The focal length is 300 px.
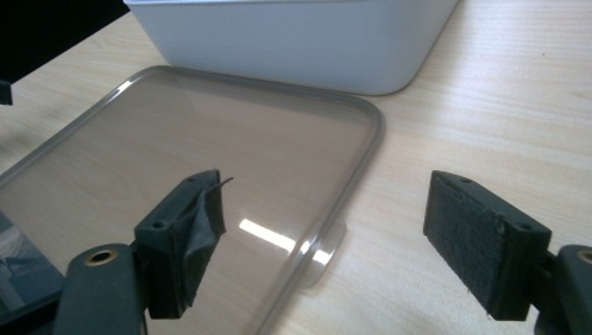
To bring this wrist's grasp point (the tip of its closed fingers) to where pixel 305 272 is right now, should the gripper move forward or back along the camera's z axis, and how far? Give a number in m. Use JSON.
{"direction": "forward", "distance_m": 0.050}

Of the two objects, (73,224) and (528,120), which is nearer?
(528,120)

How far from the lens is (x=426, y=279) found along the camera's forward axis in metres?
0.15

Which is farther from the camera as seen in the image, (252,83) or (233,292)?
(252,83)

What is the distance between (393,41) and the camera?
0.20 m

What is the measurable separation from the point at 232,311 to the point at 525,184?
0.17m

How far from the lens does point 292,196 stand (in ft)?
0.65

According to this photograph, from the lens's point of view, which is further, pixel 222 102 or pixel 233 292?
pixel 222 102

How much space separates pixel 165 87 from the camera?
330 millimetres

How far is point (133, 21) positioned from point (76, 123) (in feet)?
0.88

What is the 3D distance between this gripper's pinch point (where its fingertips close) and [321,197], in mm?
81

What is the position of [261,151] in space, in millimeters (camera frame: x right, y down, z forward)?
(-26, -12, 231)

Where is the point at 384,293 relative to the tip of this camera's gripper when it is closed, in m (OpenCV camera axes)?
(0.034, 0.055, 0.034)

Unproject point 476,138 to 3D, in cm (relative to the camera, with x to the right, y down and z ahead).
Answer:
(11.5, -1.8, 19.2)

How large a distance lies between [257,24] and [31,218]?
0.24 metres

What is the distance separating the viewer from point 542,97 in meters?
0.20

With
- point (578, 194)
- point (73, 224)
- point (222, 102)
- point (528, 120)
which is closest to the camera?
point (578, 194)

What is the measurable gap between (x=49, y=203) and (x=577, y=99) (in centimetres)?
39.5

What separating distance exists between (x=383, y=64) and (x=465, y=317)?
16.1cm

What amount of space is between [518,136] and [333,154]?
11.5 cm

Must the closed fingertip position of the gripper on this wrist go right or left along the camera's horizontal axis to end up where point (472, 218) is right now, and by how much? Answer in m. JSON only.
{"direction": "right", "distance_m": 0.036}

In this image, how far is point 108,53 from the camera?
0.44 meters

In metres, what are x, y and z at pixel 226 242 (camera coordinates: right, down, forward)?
(-0.042, 0.046, 0.186)

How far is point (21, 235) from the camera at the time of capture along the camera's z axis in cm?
23.3

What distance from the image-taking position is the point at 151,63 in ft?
1.25

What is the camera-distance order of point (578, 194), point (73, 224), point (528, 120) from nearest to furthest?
point (578, 194) → point (528, 120) → point (73, 224)

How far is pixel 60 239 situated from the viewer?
22.1cm
